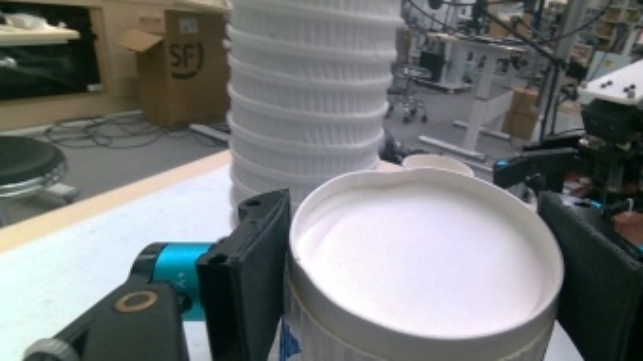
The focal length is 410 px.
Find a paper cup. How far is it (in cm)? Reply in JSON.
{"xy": [424, 267], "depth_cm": 9.1}
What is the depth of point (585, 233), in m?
0.09
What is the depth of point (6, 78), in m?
2.04
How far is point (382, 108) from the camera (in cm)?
19.9
